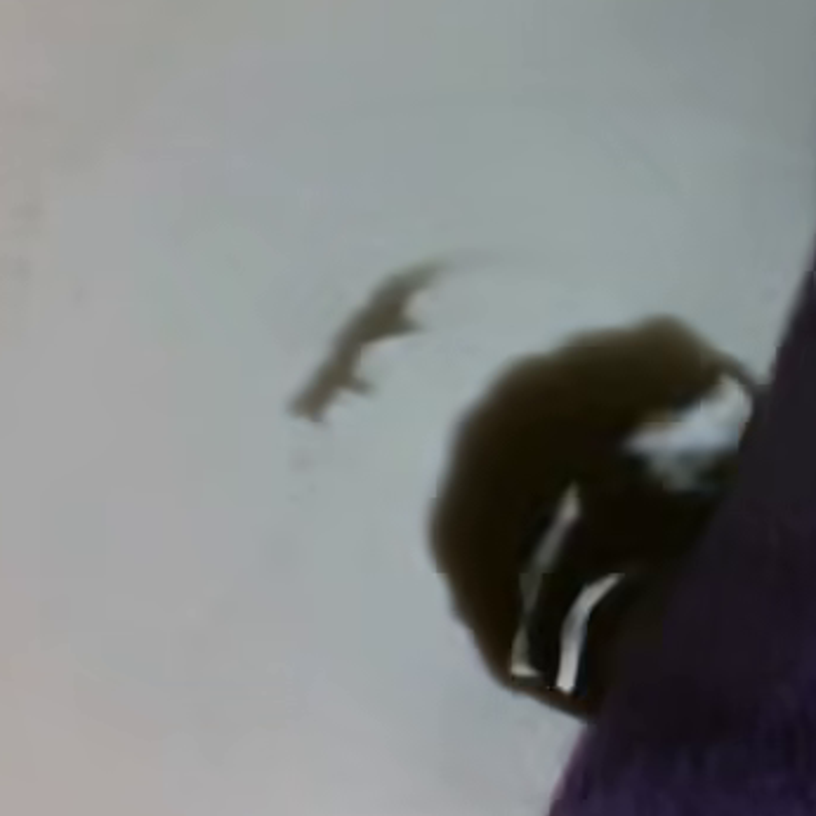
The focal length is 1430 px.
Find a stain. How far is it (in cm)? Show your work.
Pixel: (385, 319)
Opposite edges: (310, 418), (429, 263)
Span in the image = √((429 − 310)² + (418 − 263)²) = 195 px
True span ≈ 2.2 cm
Distance from the camera = focal length × true span / span in the image = 1430 × 2.2 / 195 = 16.1 cm
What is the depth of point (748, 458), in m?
0.146
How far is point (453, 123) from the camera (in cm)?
15.4
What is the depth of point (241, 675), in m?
0.161
